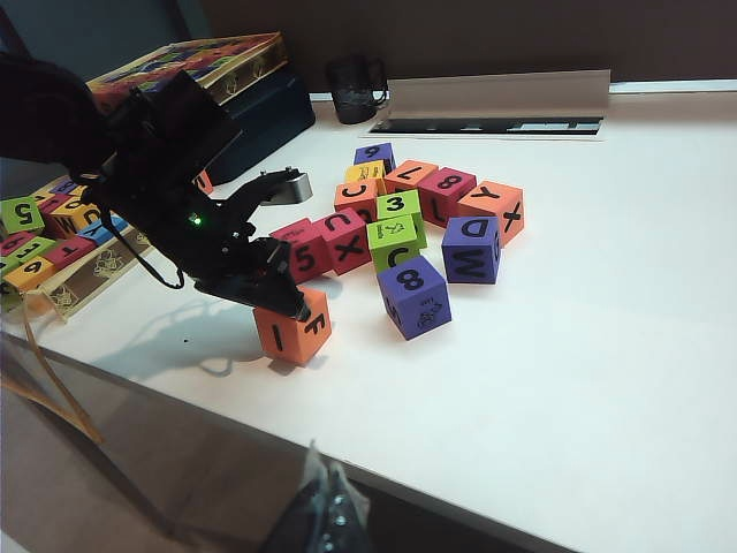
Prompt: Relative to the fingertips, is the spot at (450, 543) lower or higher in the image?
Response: The spot at (450, 543) is lower in the image.

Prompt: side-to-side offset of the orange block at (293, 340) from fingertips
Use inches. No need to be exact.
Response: About 3 inches to the left.

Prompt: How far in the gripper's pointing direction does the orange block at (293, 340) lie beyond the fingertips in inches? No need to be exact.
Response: Close to 12 inches.

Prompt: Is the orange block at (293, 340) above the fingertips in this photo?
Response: Yes.

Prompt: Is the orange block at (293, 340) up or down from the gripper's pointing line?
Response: Move the gripper down.

